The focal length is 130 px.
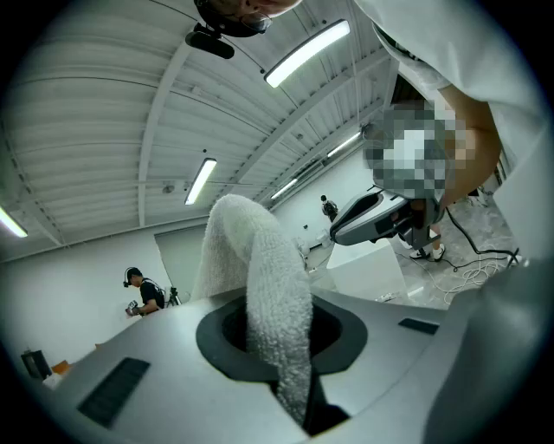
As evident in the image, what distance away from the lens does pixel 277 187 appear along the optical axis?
15.155 ft

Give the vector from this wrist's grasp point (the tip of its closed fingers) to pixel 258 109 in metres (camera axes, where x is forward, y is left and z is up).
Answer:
(1.552, 0.313, 1.764)

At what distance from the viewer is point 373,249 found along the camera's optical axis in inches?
46.98

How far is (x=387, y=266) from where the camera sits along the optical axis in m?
1.07

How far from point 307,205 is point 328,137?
2.76 meters

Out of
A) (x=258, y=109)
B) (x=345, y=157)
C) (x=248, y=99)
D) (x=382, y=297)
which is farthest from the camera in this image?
(x=345, y=157)

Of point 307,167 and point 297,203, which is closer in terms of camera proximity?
point 307,167

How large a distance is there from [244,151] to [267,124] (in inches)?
27.69

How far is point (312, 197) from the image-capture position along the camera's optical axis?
5.30 meters

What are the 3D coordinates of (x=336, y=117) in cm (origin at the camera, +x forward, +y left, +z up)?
(265.6, -147.3, 260.2)

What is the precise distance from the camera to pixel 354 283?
49.98 inches

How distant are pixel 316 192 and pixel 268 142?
10.951 feet

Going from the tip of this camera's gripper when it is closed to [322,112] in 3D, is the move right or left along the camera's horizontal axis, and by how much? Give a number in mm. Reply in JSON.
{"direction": "right", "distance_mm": 956}

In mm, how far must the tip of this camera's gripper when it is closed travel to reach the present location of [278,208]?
6008

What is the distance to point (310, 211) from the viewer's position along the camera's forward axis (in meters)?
5.42

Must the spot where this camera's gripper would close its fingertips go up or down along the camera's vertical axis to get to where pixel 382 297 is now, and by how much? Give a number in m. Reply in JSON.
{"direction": "down", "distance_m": 0.786}

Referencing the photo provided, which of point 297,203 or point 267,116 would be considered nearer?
point 267,116

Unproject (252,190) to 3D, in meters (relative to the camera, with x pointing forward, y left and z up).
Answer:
(4.275, 0.863, 1.000)

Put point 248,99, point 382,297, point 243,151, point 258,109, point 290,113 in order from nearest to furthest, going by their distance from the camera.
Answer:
point 382,297, point 248,99, point 258,109, point 290,113, point 243,151

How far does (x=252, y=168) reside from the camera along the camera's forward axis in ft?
9.21

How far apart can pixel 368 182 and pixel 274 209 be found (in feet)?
13.48

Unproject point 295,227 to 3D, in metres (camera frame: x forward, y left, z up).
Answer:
(5.840, -0.787, -0.336)

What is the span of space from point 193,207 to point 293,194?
3861 mm

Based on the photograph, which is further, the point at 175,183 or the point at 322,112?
the point at 322,112

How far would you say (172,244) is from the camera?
2.81 metres

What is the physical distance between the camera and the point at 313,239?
18.098 feet

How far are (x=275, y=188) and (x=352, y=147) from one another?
10.788ft
